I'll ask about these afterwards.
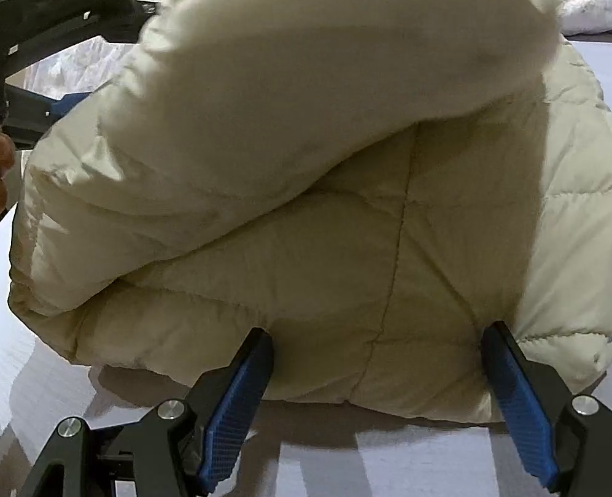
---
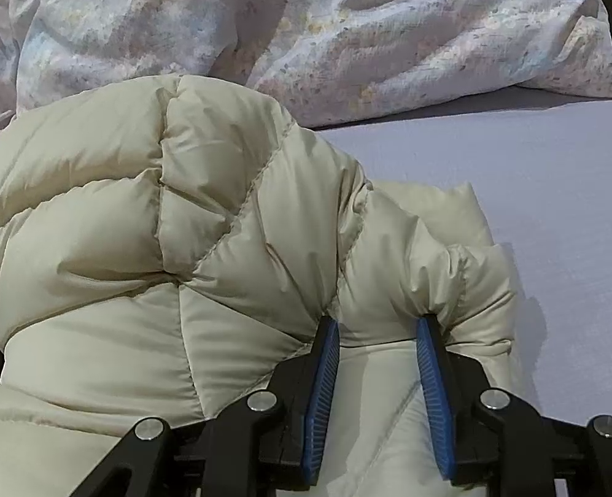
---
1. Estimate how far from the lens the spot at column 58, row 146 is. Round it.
The distance between the camera and the spot at column 58, row 146 comes out to 11cm.
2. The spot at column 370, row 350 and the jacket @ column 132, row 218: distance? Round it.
The vector from the spot at column 370, row 350 to the jacket @ column 132, row 218 has a length of 8cm.
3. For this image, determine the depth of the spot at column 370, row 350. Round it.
In camera coordinates, the spot at column 370, row 350 has a depth of 12cm.
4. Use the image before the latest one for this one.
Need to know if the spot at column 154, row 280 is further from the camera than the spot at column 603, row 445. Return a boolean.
True
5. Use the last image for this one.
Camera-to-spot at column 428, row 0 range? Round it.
The spot at column 428, row 0 appears at a camera distance of 22cm.
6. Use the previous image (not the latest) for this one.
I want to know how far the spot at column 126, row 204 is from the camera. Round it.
The camera sees the spot at column 126, row 204 at a depth of 10cm.
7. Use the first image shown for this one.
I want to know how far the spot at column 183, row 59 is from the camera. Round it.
Judging by eye, the spot at column 183, row 59 is 7cm from the camera.
